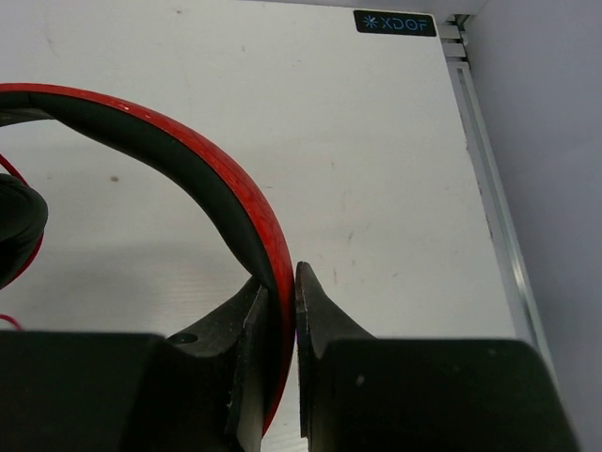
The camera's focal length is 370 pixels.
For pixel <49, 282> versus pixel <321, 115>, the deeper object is pixel <321, 115>.
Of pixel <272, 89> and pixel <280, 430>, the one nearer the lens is pixel <280, 430>.
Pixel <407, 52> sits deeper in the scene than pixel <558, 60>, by 66 millimetres.
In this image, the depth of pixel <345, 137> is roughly 406 millimetres.
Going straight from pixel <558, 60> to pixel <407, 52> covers 162 millimetres.
